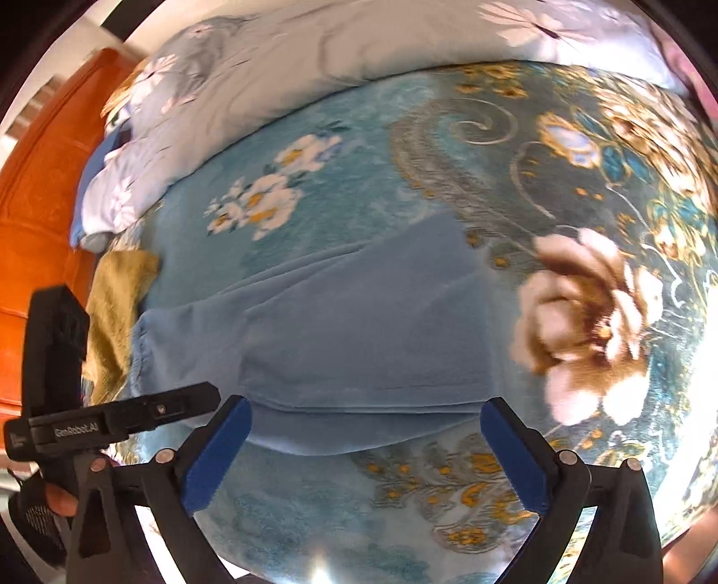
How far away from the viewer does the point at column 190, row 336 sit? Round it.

29 cm

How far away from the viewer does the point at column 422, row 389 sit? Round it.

17 cm

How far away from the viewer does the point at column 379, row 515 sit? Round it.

19 cm

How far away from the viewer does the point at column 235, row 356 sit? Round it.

25 cm

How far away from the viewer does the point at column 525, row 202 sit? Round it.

20 cm

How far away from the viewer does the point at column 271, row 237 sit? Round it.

29 cm

